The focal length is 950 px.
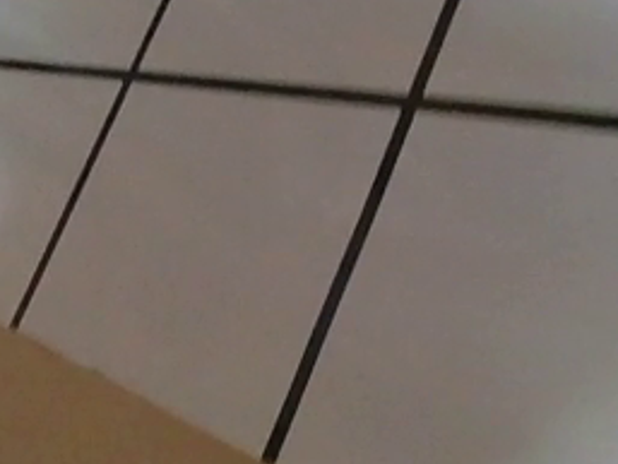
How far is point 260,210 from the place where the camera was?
225 millimetres

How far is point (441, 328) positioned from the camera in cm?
18.5

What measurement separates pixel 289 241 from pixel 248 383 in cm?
3.3

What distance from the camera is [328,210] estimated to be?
8.38 inches

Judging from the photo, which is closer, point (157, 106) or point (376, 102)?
point (376, 102)

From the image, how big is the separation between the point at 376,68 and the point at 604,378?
93 mm

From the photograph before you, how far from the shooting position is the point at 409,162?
0.675 feet

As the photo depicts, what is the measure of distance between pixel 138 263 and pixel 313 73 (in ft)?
0.214

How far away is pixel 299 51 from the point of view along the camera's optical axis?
239 millimetres

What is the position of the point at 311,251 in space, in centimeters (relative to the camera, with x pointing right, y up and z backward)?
(0.0, -0.4, -21.1)

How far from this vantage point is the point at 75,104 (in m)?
0.286

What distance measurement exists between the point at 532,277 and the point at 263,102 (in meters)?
0.091

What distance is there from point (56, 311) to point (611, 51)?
0.153 meters

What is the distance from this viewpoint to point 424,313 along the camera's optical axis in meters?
0.188

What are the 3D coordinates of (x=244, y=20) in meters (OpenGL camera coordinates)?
(-0.018, 0.057, -0.257)

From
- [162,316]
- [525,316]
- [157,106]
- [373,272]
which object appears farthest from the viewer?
[157,106]

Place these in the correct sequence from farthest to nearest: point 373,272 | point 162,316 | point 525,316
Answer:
point 162,316 → point 373,272 → point 525,316

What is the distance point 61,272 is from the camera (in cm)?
25.8

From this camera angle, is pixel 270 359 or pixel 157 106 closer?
pixel 270 359

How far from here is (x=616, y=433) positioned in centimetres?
15.8

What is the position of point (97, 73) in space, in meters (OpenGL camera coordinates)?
(-0.064, 0.048, -0.289)

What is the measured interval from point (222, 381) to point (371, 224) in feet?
0.157

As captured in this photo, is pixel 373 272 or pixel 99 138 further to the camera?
pixel 99 138
